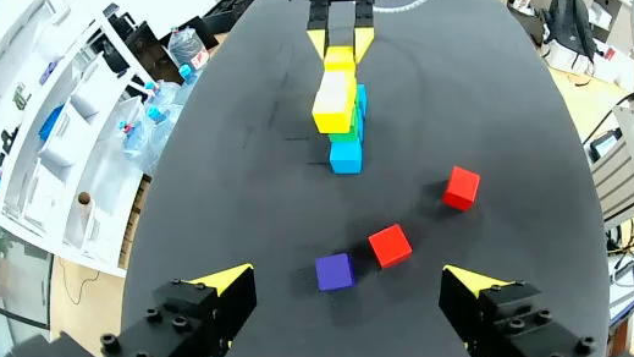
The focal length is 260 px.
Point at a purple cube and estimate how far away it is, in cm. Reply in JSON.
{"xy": [332, 268], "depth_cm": 22.1}
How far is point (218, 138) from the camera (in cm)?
35.8
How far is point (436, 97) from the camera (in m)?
0.330
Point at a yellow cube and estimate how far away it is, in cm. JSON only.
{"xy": [332, 105], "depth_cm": 22.8}
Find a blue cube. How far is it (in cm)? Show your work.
Location: (343, 152)
Edges: (345, 142), (345, 174)
Size in pixels = 174 - 142 = 32 px
Real size ≈ 3.6 cm
Distance = focal length · real size / size in pixels = 260 · 3.6 / 32 = 29.2 cm
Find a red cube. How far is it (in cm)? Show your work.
Location: (390, 243)
Edges: (383, 230), (398, 261)
Size in pixels = √((398 - 383)² + (261 - 230)²) = 34 px
Real size ≈ 3.2 cm
Distance = focal length · real size / size in pixels = 260 · 3.2 / 34 = 24.5 cm
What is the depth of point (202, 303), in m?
0.061
